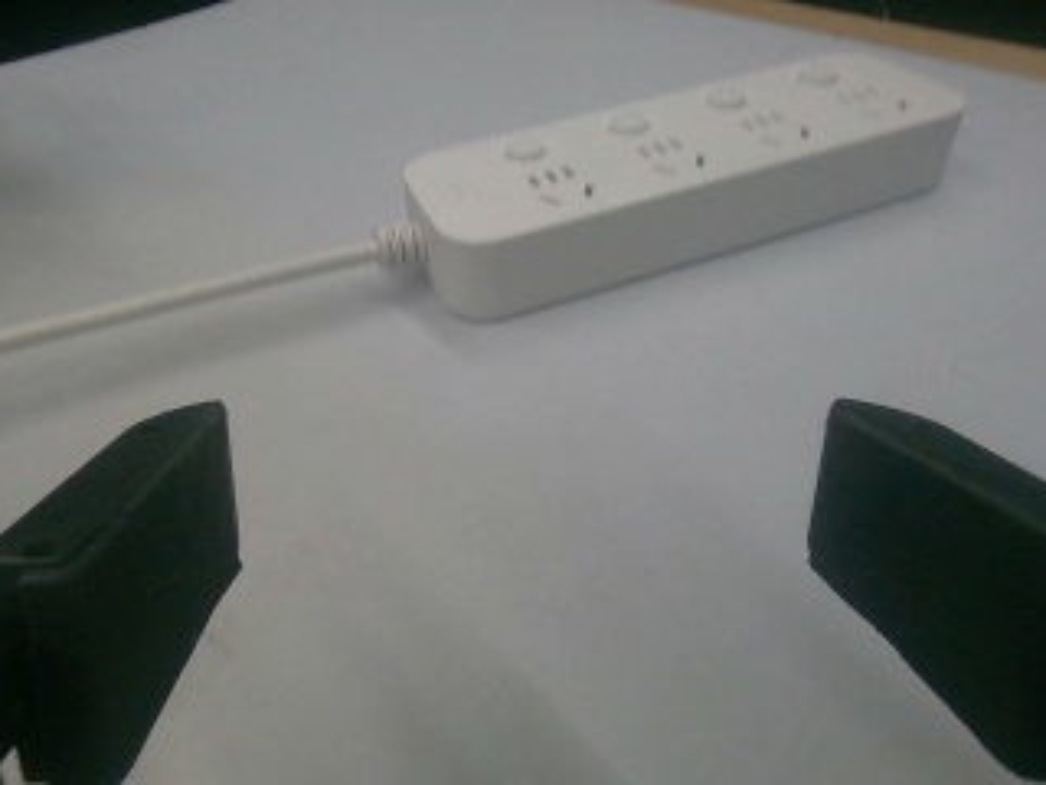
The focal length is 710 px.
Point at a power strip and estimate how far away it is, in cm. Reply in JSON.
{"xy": [688, 161], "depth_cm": 23.8}
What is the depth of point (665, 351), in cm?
22.0
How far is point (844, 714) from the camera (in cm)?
14.0
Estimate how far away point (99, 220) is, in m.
0.31
